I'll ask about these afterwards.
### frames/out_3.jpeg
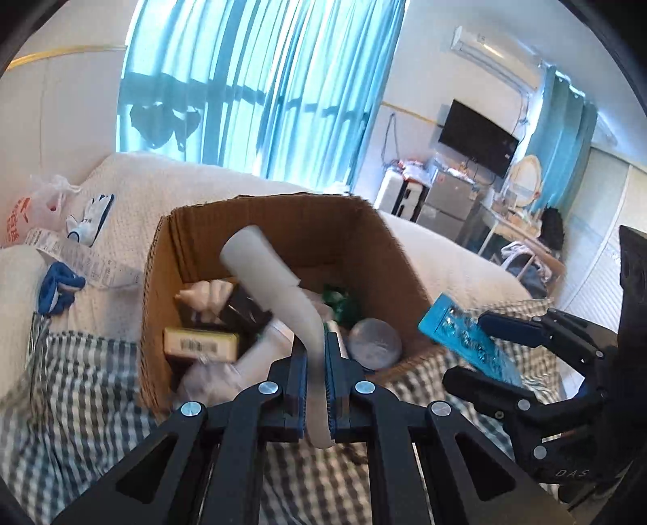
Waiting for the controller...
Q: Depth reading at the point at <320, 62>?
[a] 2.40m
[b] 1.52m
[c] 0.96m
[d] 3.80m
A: [b]
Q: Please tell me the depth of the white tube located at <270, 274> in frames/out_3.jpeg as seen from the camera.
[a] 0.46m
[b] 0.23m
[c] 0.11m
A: [c]
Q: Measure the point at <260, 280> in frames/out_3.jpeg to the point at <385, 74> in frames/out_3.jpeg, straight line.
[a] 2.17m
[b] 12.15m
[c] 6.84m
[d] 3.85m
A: [a]
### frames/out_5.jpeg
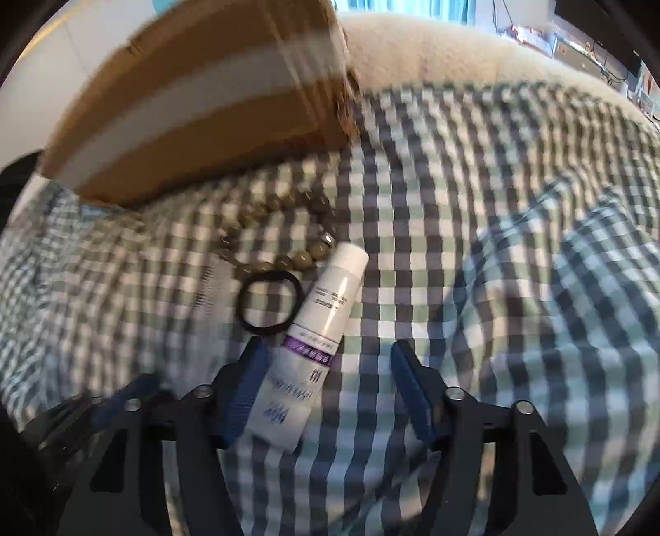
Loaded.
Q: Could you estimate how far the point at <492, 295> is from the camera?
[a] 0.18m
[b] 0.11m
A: [b]
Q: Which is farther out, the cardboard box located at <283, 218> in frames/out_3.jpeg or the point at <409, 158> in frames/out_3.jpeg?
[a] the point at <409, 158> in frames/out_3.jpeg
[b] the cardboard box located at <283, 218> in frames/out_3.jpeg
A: [a]
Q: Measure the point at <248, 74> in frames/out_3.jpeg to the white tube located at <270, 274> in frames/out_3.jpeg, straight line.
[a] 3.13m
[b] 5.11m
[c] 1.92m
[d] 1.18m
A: [c]
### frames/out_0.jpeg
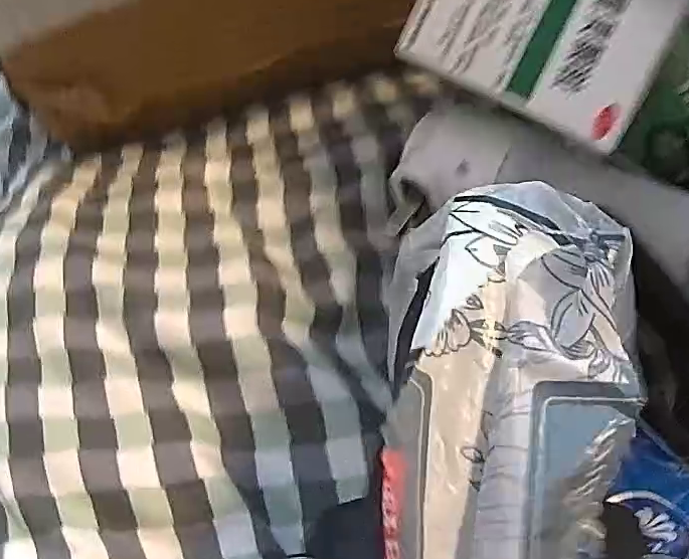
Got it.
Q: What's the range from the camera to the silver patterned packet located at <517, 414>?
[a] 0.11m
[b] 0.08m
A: [b]
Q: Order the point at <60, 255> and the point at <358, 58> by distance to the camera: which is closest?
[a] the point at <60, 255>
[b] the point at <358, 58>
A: [a]
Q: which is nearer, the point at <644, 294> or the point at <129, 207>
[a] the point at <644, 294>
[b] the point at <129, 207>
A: [a]
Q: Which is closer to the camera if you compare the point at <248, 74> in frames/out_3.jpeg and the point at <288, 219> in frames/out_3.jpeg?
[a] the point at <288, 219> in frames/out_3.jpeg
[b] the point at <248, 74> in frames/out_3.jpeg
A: [a]
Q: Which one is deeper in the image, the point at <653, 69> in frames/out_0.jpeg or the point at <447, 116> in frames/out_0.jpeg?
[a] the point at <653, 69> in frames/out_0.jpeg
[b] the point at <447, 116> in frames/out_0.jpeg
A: [b]
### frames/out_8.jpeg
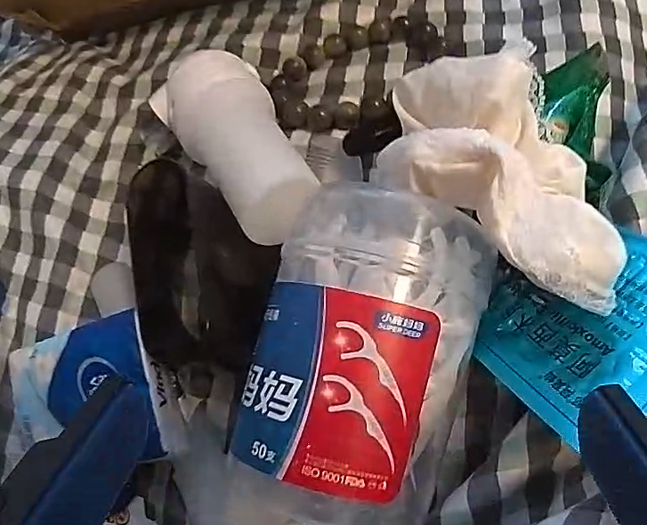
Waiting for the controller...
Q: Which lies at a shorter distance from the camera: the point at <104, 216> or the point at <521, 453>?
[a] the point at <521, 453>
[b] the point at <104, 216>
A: [a]
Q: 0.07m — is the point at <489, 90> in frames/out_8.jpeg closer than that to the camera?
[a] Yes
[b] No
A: [b]
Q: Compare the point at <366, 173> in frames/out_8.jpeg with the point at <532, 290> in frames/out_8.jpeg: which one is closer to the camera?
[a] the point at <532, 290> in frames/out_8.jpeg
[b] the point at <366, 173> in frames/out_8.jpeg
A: [a]
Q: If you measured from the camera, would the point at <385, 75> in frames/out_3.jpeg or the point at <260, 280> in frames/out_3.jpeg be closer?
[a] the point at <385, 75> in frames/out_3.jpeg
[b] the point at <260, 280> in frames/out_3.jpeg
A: [b]
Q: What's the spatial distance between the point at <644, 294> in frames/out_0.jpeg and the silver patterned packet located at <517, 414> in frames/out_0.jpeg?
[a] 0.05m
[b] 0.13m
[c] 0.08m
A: [c]
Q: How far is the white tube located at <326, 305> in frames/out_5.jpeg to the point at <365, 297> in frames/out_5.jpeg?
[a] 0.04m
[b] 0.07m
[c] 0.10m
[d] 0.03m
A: [d]
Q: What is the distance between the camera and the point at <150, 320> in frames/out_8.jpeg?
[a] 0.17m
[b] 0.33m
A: [a]
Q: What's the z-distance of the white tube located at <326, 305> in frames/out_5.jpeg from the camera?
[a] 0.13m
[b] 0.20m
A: [a]
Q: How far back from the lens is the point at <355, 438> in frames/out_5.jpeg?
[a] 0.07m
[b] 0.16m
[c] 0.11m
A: [c]
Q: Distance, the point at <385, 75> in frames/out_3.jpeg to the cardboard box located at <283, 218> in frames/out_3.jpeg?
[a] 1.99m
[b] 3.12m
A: [a]
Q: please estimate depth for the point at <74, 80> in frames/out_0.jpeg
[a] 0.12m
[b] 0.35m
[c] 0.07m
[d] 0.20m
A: [d]
